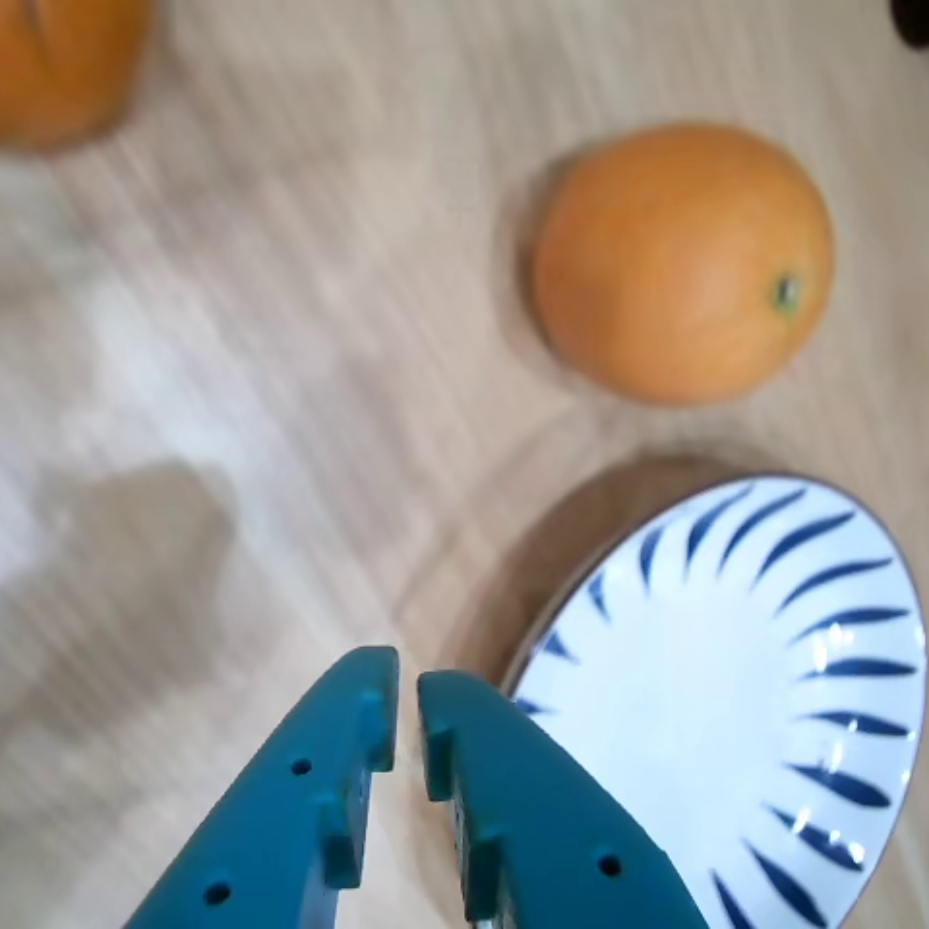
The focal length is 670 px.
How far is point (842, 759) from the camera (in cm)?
29.8
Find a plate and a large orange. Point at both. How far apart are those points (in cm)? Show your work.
Plate: pixel (858, 813), depth ≈ 29.3 cm
Large orange: pixel (680, 264), depth ≈ 17.9 cm
Offset across the image ≈ 23.7 cm
Depth offset = 29.3 − 17.9 = 11.4 cm
Straight-line distance = √(offset across the image² + depth offset²) = √(23.7² + 11.4²) = 26.3 cm
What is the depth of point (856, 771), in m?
0.296
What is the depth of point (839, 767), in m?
0.298
